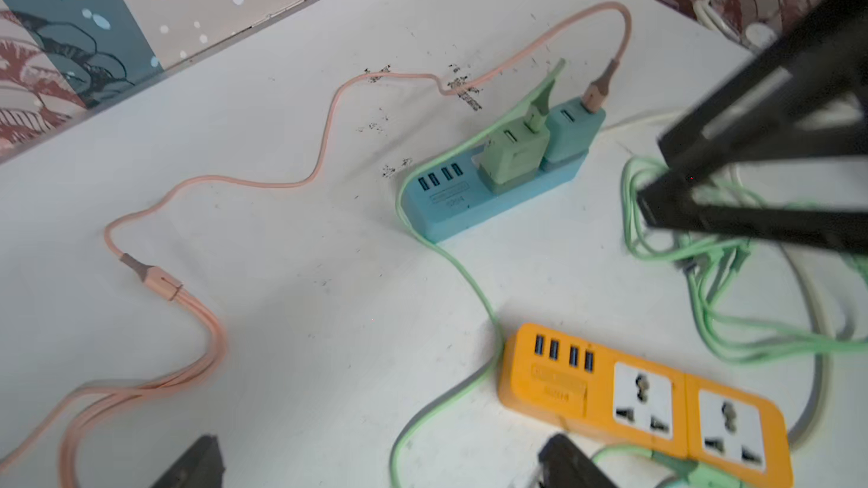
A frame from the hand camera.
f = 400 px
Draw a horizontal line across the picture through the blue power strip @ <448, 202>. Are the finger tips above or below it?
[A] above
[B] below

B

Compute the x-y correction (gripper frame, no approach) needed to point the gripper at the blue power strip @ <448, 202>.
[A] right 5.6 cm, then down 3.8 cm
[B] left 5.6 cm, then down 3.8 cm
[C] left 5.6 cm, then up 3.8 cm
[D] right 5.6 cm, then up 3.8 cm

A

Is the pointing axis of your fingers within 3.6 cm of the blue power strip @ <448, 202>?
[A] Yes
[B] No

B

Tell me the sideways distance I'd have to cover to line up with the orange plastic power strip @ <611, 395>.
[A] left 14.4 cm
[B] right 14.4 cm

B

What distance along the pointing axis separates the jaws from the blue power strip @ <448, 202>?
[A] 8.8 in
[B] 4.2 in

A

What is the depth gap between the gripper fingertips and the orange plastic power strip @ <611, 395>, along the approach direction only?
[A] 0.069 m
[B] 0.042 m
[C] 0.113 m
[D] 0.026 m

C

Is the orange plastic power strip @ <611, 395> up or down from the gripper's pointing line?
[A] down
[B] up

A

